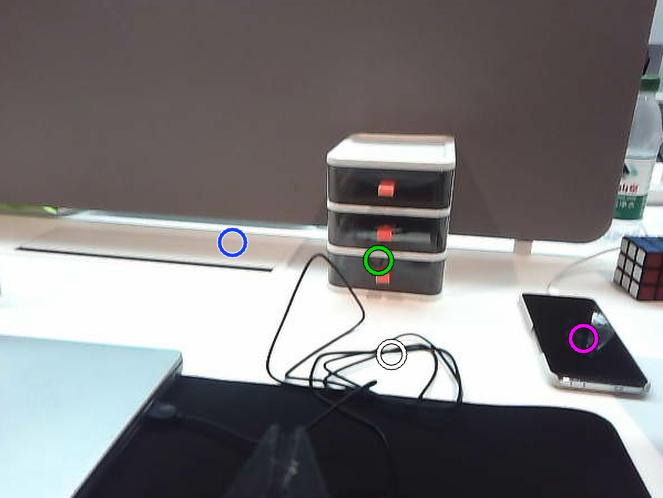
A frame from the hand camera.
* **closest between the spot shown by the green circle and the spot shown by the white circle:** spot shown by the white circle
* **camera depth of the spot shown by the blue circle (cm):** 73.2
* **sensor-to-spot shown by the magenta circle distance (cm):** 47.0
